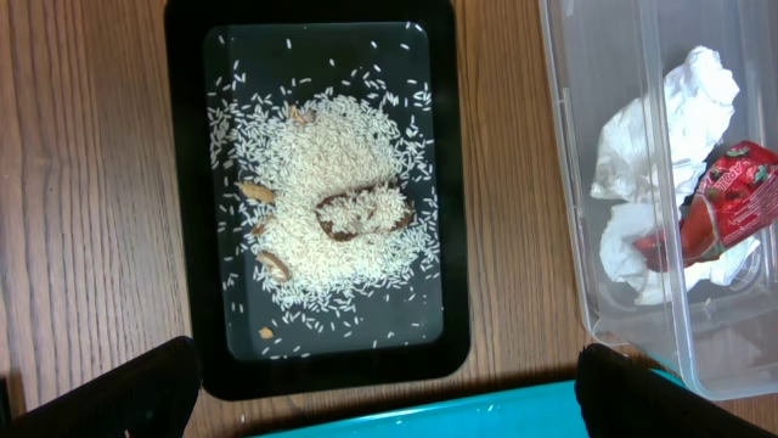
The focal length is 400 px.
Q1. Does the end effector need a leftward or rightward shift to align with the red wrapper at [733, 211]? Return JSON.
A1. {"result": "right"}

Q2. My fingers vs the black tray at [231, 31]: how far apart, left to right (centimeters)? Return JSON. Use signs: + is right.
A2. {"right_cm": -11.5}

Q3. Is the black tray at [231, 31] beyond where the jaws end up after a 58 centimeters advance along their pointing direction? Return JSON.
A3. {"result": false}

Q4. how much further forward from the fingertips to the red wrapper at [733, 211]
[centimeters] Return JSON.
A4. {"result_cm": 20.4}

